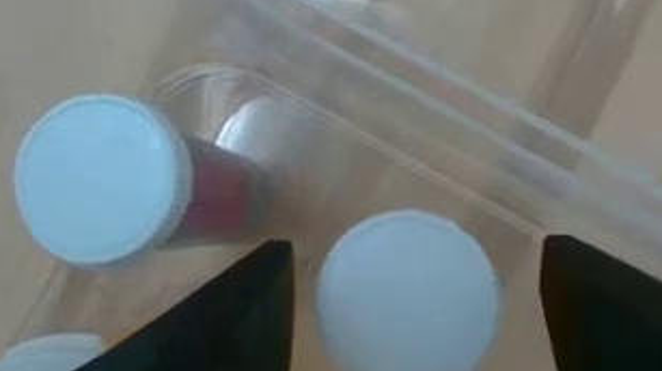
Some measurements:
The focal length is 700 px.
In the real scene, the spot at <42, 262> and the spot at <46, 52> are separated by 0.054 meters, point to point.
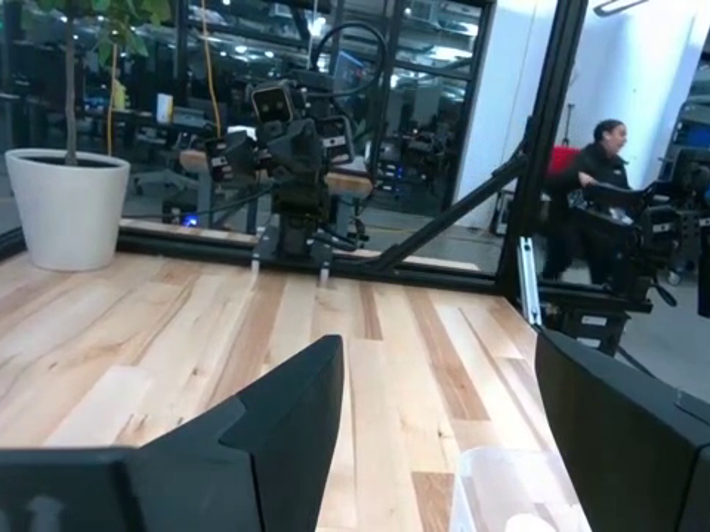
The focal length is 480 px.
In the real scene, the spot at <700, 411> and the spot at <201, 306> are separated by 0.592 meters, point to point.
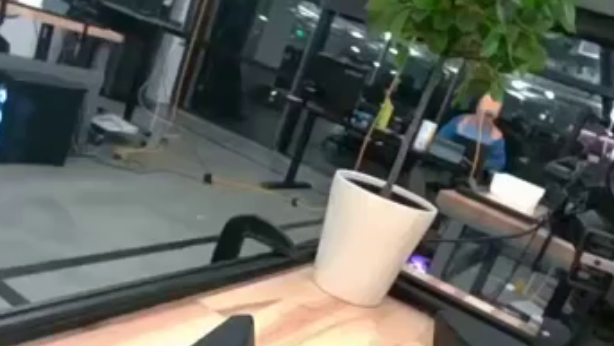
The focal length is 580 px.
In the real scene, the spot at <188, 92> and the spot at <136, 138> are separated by 0.684 meters, point to point.
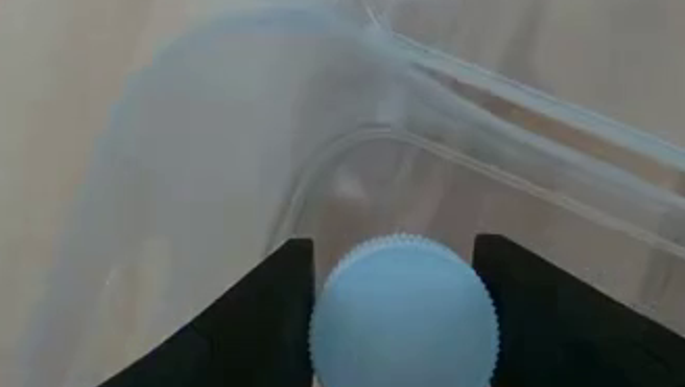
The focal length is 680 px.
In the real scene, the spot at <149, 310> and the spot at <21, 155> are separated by 0.055 meters, point to point.
